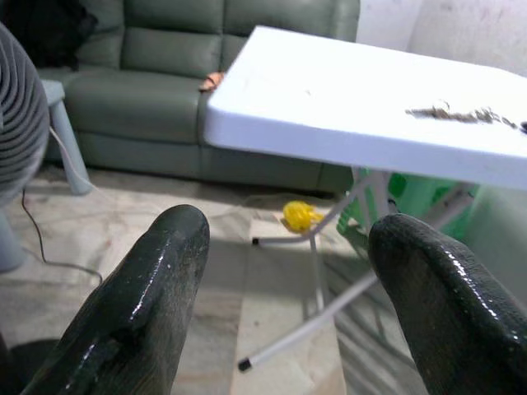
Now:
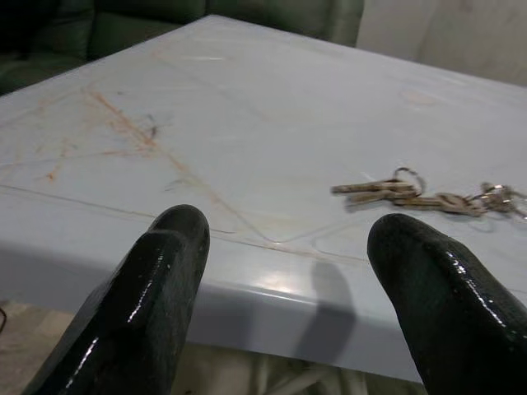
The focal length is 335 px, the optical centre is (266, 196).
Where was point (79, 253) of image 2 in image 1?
[326, 127]
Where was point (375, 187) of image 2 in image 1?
[425, 110]
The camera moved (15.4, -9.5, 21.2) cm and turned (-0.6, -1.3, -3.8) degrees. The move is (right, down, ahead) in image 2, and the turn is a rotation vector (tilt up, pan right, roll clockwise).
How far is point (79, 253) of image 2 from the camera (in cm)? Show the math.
Same point in image 1: (326, 127)
Lens distortion: small
With the camera's turn undone = (326, 127) rotated by (0.6, 1.3, 3.8) degrees = (339, 127)
Shift in x = 339 - 79 = 260 px
Pixels from centre = 339 - 266 = 73 px
Depth = (focal length × move right - pixels from centre × move ahead) / shift = (335 × 15.4 - 73 × 21.2) / 260 = (5159 - 1547.6) / 260 = 3611.4 / 260 = 13.9 cm
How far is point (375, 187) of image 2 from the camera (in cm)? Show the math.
Same point in image 1: (425, 110)
Lens distortion: small
With the camera's turn undone = (425, 110) rotated by (0.6, 1.3, 3.8) degrees = (440, 116)
Shift in y = 116 - 187 = -71 px
Pixels from centre = 116 - 196 = -80 px
Depth = (focal length × move down - pixels from centre × move ahead) / shift = (335 × (-9.5) - (-80) × 21.2) / (-71) = (-3182.5 - (-1696)) / (-71) = -1486.5 / (-71) = 20.9 cm
